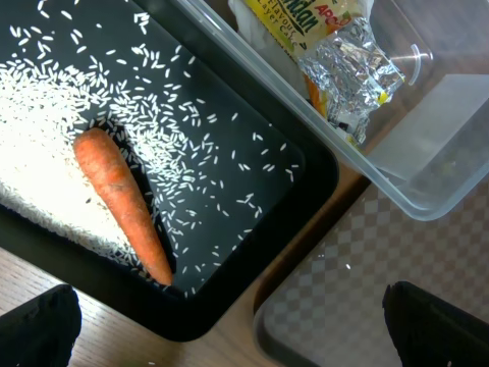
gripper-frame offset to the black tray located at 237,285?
Right: 7 millimeters, down: 123 millimeters, forward: 137 millimeters
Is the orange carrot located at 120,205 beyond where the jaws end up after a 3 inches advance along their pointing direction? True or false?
True
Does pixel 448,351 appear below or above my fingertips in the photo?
Below
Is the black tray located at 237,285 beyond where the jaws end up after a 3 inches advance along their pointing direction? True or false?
True
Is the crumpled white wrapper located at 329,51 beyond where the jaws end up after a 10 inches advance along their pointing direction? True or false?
False
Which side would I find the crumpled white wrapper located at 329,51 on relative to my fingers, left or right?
Right
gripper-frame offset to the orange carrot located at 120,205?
Left: 76 millimeters, down: 44 millimeters, forward: 132 millimeters
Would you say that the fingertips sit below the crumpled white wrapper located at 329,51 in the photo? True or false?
True
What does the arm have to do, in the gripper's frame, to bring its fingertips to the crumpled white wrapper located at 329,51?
Right: 66 millimeters, up: 55 millimeters, forward: 162 millimeters
